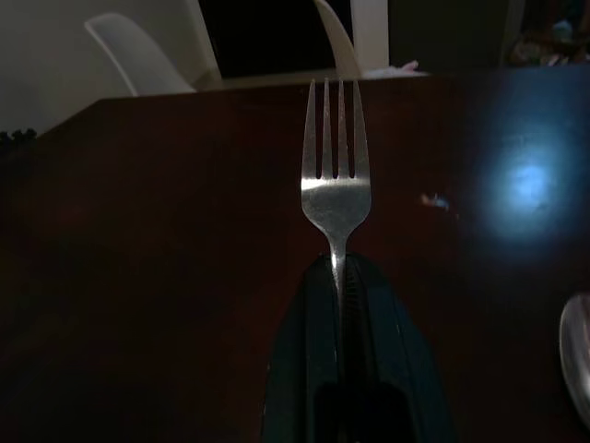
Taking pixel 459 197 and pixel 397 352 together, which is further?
pixel 459 197

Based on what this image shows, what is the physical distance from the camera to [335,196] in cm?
12.3

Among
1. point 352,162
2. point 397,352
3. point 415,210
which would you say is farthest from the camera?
point 415,210

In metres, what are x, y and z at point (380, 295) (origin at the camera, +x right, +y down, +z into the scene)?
(0.019, 0.017, 0.082)

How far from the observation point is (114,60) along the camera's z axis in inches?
40.49

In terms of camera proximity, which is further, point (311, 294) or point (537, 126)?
point (537, 126)

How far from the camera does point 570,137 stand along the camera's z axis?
0.989 feet

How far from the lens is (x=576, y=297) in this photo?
0.590 feet

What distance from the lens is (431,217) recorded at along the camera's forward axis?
25.2 centimetres

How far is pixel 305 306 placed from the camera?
0.082m

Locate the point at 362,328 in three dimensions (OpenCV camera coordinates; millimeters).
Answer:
(14, 23, 77)

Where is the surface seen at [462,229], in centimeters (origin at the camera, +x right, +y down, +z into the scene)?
(10.7, 0.8, 24.0)

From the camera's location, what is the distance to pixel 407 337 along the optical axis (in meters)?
0.074

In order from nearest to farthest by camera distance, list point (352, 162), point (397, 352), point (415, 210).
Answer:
point (397, 352) < point (352, 162) < point (415, 210)

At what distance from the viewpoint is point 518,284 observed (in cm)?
20.1

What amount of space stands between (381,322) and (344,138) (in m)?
0.079

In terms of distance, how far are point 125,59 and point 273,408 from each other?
3.931 feet

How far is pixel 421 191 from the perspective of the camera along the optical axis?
0.905ft

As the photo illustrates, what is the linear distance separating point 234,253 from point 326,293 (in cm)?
18.0

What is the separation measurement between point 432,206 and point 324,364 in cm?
21.5

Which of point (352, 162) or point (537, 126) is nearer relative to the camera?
point (352, 162)
